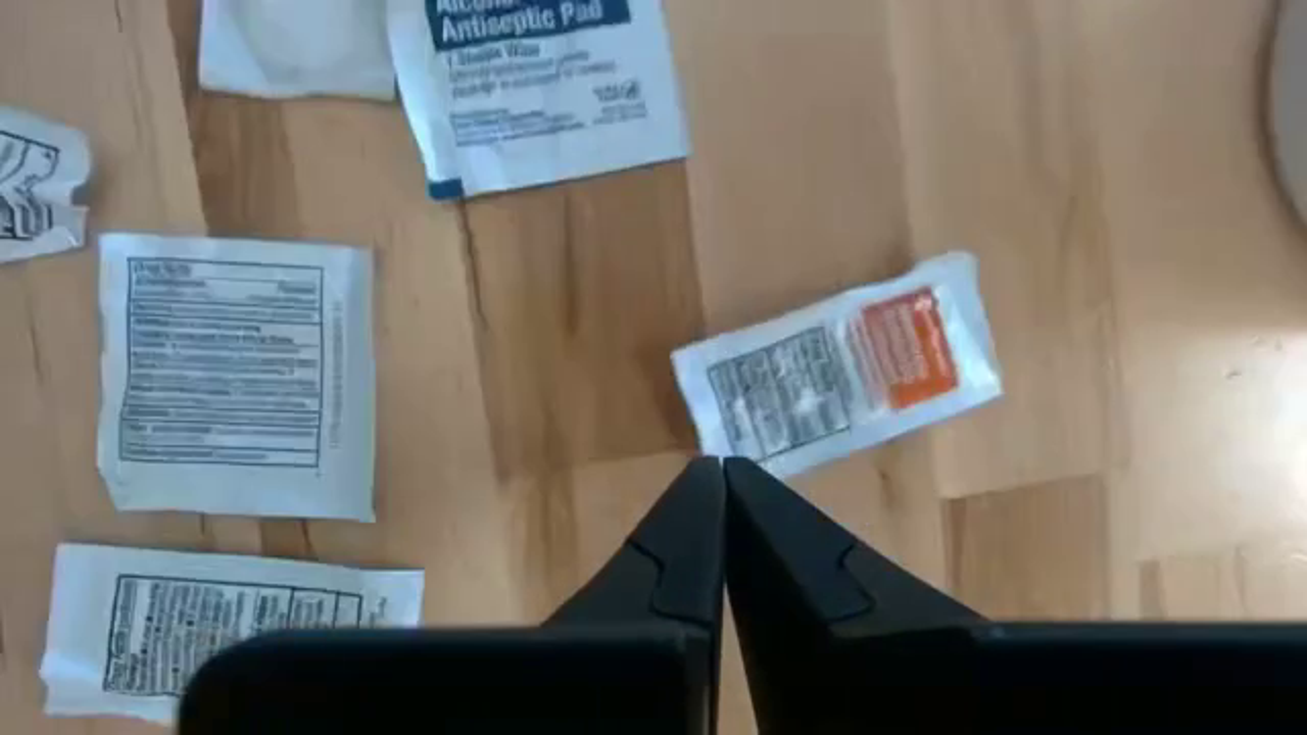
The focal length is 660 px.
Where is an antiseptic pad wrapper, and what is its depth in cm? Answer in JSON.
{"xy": [536, 80], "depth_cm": 12.3}
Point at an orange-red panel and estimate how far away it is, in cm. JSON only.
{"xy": [911, 348], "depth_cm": 13.3}
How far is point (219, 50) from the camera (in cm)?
11.6
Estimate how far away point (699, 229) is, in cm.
12.9
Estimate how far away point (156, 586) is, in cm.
12.0
